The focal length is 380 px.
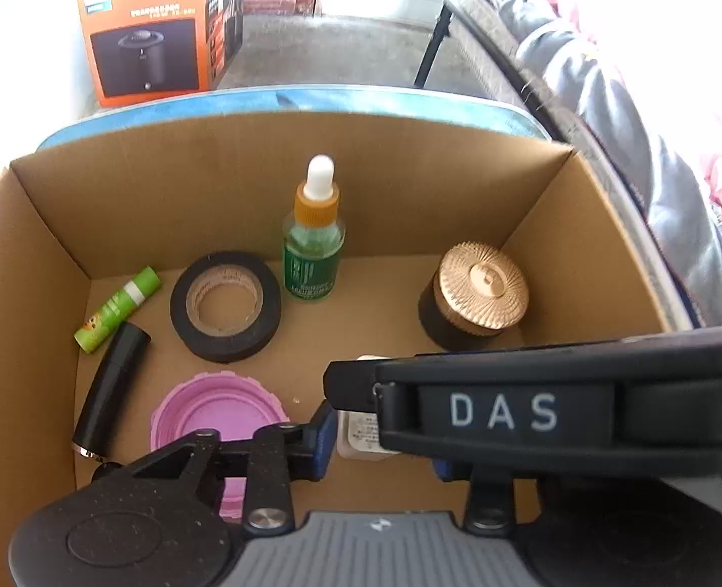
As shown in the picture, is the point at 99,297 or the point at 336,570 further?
the point at 99,297

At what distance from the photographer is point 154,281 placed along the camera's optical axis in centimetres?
20.9

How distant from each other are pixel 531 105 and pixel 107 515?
2.701 ft

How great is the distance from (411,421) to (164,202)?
17.5cm

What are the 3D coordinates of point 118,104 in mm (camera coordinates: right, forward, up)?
(-821, 958, 650)

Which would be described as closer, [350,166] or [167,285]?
[350,166]

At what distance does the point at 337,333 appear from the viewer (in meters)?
0.227

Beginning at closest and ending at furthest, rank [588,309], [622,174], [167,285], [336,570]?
[336,570], [588,309], [167,285], [622,174]

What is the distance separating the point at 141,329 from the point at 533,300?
255 mm

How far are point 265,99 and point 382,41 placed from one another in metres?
1.409

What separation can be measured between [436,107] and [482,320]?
28.2 cm

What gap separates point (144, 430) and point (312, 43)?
1565mm

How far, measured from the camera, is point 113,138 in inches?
5.36

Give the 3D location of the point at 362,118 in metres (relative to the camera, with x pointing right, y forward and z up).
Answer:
(0.000, 0.164, 0.082)

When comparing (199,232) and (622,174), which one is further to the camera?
(622,174)

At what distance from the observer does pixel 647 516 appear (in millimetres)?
47

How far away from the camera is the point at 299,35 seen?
4.294 ft

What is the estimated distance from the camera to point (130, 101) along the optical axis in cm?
96.0

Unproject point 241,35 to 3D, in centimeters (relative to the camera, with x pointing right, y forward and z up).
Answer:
(-47.1, 115.4, 100.6)

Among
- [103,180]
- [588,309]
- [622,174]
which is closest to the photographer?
[103,180]

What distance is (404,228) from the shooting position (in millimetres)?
240

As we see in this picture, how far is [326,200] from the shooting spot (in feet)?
0.579

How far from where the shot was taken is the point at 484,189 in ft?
0.716
